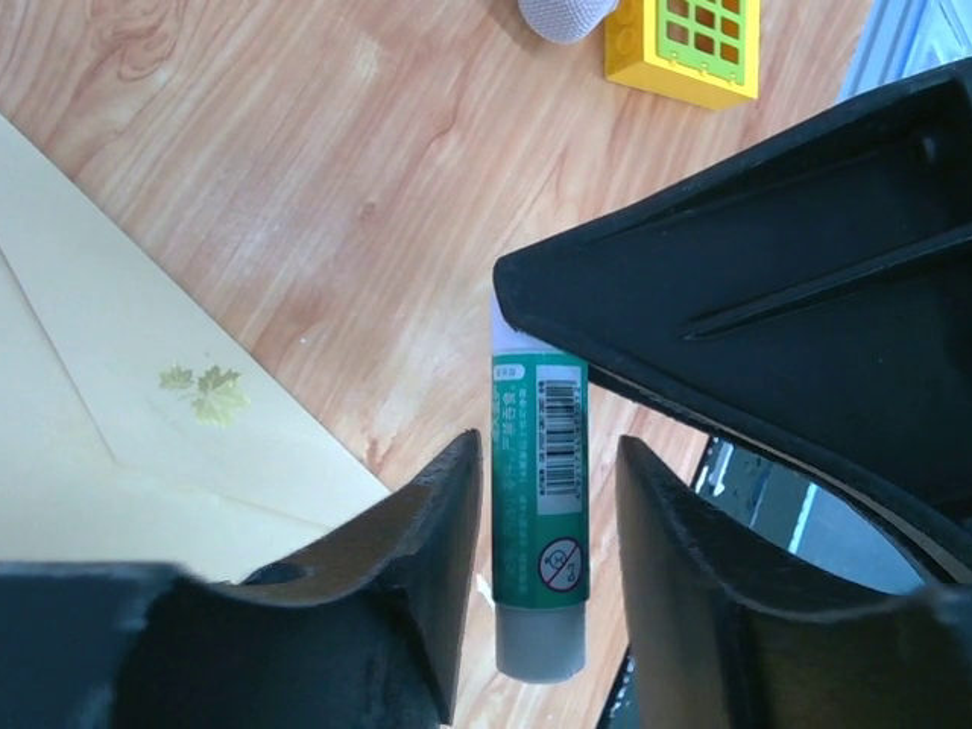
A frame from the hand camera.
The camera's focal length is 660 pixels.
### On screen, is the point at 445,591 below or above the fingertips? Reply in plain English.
The point at 445,591 appears below the fingertips in the image.

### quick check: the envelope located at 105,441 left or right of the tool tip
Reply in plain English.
Measured against the claw, the envelope located at 105,441 lies left.

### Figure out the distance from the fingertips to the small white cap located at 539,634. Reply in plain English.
From the fingertips, the distance to the small white cap located at 539,634 comes to 4.2 cm.

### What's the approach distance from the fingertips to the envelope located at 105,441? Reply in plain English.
The forward distance from the fingertips along the approach axis to the envelope located at 105,441 is 4.7 cm.

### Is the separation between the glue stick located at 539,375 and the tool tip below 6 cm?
yes

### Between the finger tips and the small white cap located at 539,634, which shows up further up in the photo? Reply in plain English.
The finger tips are further up in the photo.

